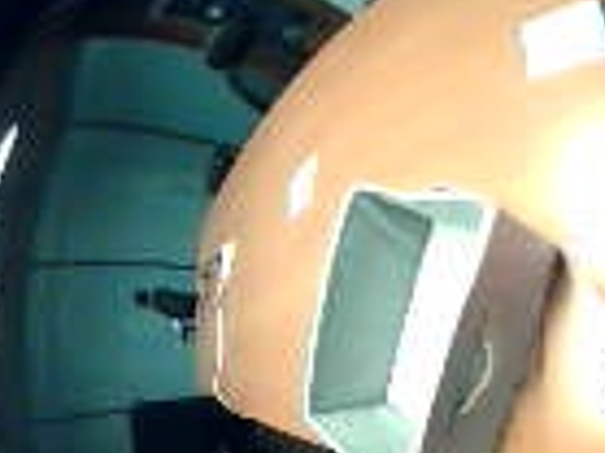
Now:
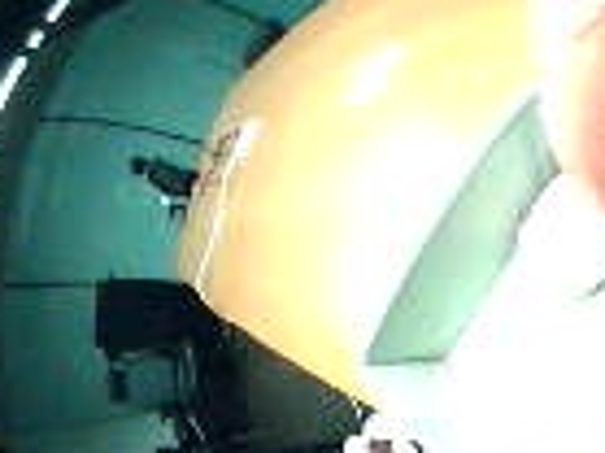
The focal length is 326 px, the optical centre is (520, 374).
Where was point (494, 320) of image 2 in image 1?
[411, 359]
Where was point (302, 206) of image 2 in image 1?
[279, 309]
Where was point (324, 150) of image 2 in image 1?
[283, 260]
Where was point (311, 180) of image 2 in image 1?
[280, 287]
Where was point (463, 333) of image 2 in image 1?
[395, 376]
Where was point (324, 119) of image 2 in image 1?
[278, 234]
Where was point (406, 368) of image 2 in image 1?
[351, 411]
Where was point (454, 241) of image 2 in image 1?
[349, 311]
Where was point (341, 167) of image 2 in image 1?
[297, 271]
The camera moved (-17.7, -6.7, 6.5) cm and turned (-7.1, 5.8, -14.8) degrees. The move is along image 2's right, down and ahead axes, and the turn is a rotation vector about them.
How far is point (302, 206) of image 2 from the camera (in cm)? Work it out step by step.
Match in image 1: (279, 309)
Lens distortion: too large to triangulate
Depth ≈ 62.7 cm
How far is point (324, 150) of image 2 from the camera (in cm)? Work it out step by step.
Match in image 1: (283, 260)
Lens distortion: too large to triangulate
Depth ≈ 59.0 cm
